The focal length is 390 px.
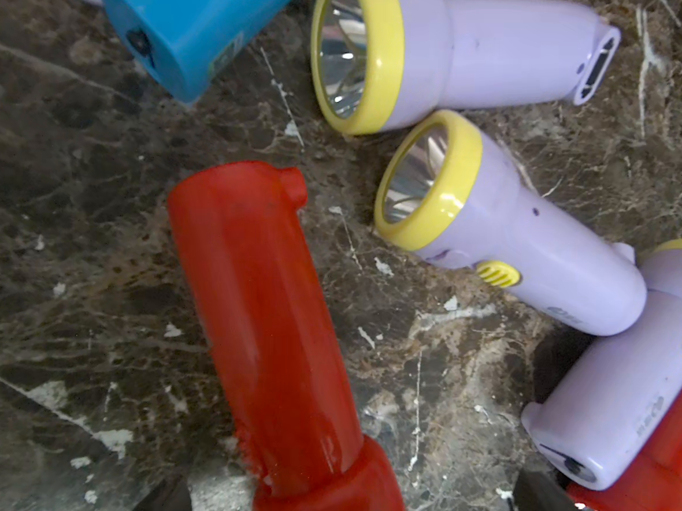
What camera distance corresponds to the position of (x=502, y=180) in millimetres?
123

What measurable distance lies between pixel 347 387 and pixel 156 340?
0.063 metres

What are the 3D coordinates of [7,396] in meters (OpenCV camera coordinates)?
(-0.095, 0.038, 0.111)

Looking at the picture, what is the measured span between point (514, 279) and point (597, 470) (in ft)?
0.259

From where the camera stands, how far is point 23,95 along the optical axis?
0.118m

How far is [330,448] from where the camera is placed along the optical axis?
0.106 meters

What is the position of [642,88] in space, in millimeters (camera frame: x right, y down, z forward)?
(172, -89, 222)

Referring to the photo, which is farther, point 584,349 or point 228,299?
point 584,349

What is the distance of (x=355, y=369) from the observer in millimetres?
149

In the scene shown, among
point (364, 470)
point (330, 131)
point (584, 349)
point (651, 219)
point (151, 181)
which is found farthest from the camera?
point (651, 219)

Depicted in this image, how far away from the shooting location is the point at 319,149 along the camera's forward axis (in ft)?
0.489

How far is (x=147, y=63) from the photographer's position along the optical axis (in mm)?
120

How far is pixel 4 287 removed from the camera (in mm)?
113

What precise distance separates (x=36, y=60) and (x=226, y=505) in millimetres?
143

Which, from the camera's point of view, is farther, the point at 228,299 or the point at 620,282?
the point at 620,282

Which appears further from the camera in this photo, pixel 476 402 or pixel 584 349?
pixel 584 349

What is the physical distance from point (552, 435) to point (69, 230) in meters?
0.190

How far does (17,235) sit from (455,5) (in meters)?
0.149

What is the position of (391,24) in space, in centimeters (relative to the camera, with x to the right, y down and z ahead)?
(1.4, -6.0, 11.1)

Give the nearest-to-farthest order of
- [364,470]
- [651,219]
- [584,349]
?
1. [364,470]
2. [584,349]
3. [651,219]

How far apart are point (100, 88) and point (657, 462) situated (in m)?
0.252

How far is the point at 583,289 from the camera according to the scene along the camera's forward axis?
149 mm

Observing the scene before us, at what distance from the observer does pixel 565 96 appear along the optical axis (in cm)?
16.9
